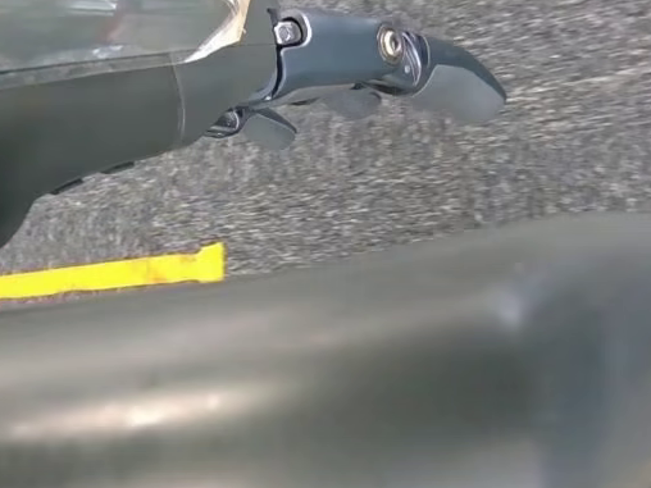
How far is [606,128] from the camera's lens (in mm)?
509

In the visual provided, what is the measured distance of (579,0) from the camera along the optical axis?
0.535m

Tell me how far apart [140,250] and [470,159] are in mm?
434

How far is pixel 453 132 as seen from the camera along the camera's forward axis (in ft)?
1.888

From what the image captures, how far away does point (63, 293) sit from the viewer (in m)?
0.774

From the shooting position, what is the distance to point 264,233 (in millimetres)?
655

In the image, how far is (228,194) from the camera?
0.685m

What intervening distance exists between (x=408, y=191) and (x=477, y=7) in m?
0.212

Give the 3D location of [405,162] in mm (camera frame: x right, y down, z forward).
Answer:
(87, -89, 593)

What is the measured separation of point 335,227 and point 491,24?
273mm

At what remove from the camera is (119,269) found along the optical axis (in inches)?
29.14

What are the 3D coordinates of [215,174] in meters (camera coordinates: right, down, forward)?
(-0.134, -0.086, 0.698)

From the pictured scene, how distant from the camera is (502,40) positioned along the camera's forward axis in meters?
0.564

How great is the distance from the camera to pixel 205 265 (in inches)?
26.92

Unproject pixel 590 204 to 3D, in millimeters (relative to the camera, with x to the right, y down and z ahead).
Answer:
(252, -38, 507)

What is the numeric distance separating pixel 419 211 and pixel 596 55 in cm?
23.1
